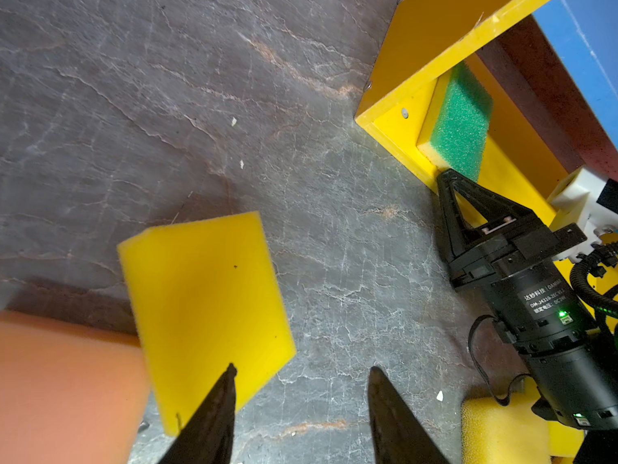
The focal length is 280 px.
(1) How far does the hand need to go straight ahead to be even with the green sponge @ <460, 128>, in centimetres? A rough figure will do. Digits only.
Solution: 22
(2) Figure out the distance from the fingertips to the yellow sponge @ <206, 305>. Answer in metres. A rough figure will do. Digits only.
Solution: 0.06
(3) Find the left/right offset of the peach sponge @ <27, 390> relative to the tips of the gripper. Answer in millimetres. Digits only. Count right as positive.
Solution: -107
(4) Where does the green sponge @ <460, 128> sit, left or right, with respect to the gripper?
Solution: right
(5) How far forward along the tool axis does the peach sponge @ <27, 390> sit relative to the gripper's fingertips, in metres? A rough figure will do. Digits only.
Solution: 0.01
